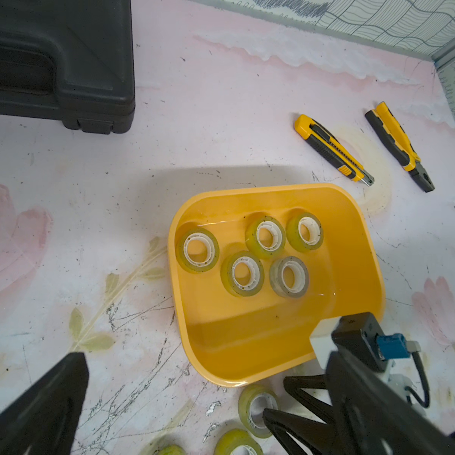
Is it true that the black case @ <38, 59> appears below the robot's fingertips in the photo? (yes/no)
no

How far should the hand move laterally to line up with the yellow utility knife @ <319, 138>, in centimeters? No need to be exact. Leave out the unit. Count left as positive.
-17

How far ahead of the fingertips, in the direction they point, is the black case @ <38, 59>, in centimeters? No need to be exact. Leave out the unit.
21

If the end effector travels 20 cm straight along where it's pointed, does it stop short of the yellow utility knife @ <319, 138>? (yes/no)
yes

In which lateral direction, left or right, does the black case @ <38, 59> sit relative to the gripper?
left

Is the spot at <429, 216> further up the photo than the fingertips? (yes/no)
yes

